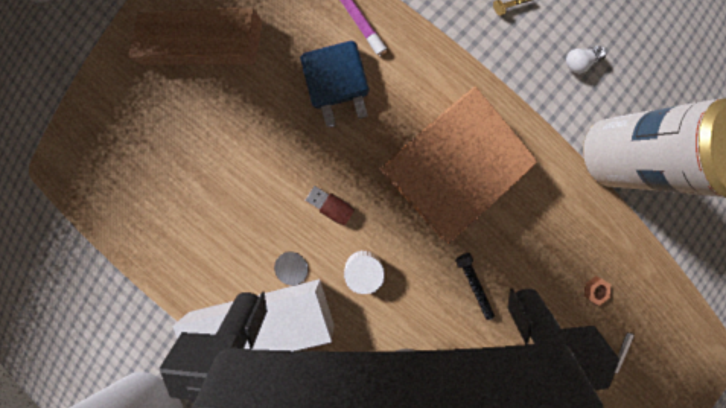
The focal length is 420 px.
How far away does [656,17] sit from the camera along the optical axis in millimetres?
277

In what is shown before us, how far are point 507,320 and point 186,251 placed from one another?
0.816 feet

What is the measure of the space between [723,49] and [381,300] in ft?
1.32

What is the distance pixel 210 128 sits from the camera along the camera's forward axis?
28.6 centimetres

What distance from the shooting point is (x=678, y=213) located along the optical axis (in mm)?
290

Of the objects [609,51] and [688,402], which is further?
[688,402]

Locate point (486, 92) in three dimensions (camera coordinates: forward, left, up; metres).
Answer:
(0.283, -0.088, 0.081)

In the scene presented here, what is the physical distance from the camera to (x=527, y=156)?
0.25 metres

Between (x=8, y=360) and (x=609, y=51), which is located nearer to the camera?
(x=609, y=51)

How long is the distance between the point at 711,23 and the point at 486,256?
32.7cm

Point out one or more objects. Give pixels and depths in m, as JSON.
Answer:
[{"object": "box", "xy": [458, 165], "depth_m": 0.250}, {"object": "bolt", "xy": [475, 283], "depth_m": 0.284}, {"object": "charger", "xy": [335, 78], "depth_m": 0.266}, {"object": "can", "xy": [676, 149], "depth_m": 0.175}, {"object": "cap", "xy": [364, 273], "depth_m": 0.274}, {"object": "plug", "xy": [331, 206], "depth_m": 0.279}]

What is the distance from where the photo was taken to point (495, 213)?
0.29m

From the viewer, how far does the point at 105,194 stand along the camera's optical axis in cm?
28.9

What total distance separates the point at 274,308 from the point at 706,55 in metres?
0.43

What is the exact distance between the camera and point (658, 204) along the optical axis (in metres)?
0.29

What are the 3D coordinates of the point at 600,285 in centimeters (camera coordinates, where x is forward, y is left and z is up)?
(29.3, -19.1, -6.4)

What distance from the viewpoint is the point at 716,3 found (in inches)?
10.78
